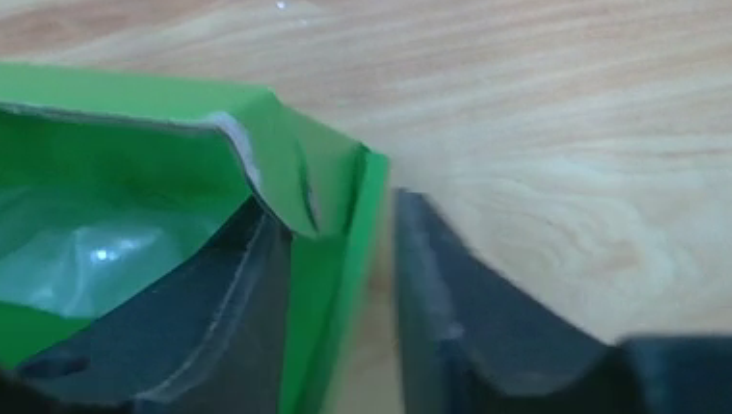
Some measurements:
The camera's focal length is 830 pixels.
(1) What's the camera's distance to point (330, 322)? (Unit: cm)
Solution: Approx. 16.8 centimetres.
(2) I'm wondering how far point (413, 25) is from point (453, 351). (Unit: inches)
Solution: Approx. 6.1 inches.
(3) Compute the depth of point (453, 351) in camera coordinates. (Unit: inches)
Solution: Approx. 3.2 inches.
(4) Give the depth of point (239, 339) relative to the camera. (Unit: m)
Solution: Approx. 0.089 metres.
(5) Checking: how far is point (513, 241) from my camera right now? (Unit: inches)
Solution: Approx. 8.0 inches.
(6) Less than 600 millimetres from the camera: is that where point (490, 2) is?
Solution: Yes.
